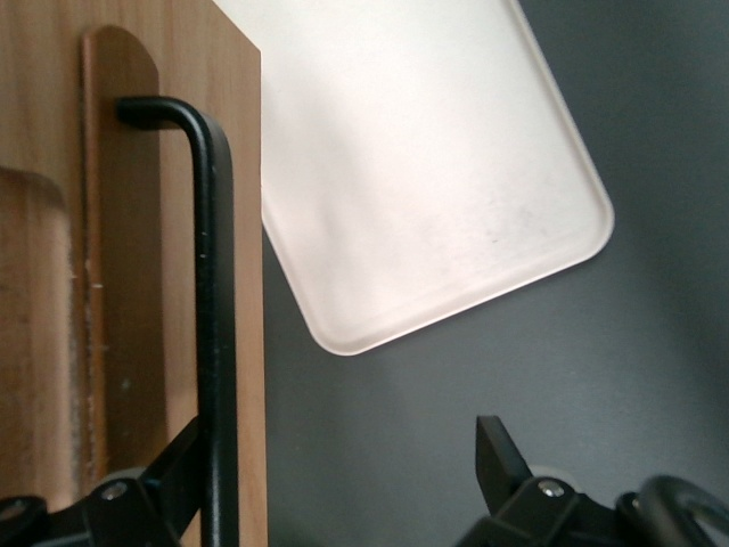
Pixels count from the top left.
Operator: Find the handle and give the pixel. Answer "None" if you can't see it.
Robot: <216, 285>
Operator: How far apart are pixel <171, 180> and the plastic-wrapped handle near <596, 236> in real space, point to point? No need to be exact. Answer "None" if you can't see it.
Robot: None
